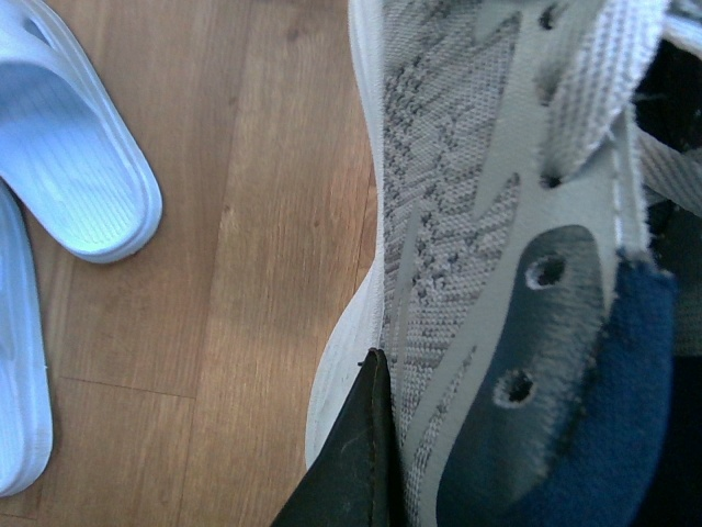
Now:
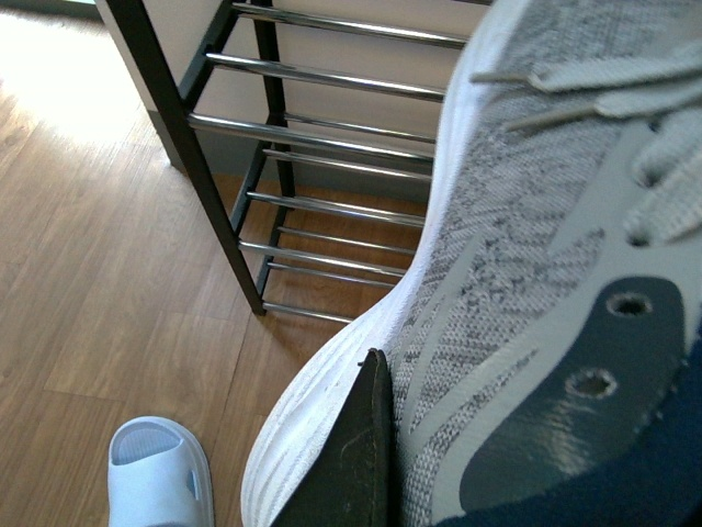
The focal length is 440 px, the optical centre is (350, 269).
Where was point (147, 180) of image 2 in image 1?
out of view
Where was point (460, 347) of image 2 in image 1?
moved
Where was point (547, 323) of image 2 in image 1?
moved
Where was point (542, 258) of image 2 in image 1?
moved
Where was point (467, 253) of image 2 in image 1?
moved
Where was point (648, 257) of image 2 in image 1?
moved
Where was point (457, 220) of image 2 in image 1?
moved
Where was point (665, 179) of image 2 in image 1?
moved
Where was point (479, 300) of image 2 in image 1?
moved
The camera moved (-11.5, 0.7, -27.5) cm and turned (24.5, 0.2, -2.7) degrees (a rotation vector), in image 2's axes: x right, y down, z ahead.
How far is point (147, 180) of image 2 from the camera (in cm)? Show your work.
Match in image 1: out of view, so can't triangulate
Depth by eye ≈ 77.1 cm
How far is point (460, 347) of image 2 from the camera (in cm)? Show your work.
Match in image 1: it moved, so can't triangulate
Depth by eye ≈ 7.8 cm
